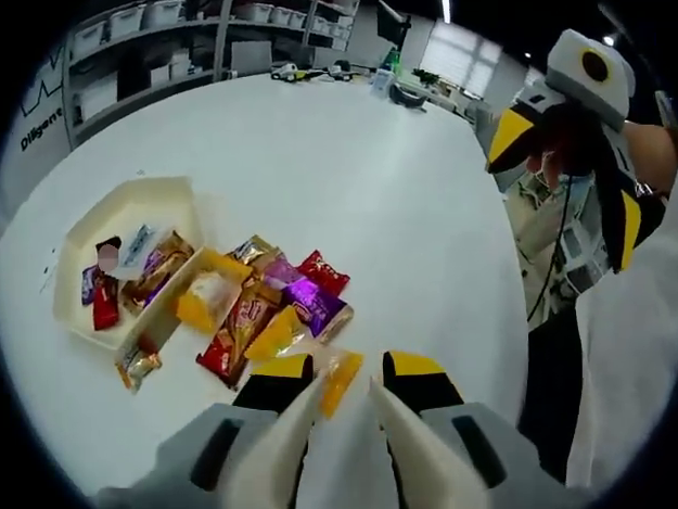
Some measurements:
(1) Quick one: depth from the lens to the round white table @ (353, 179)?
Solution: About 318mm.
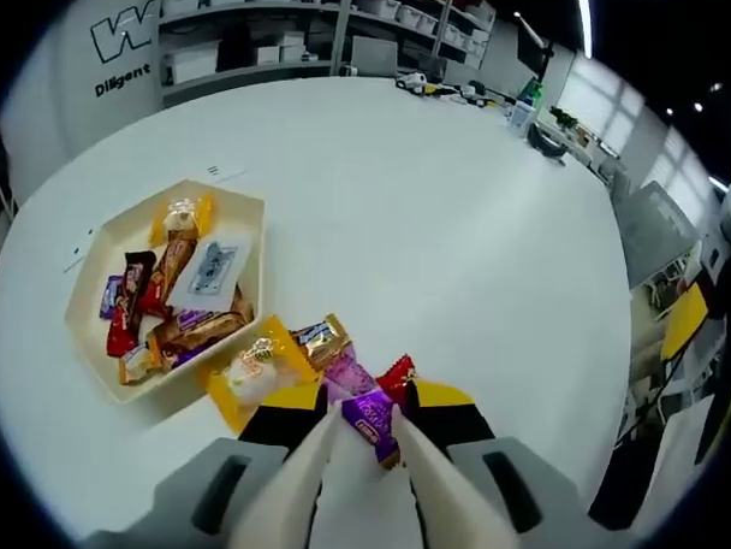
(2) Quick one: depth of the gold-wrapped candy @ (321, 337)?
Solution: About 165mm.
